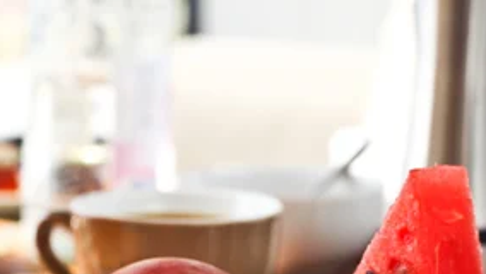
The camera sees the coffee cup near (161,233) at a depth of 78.6 centimeters.
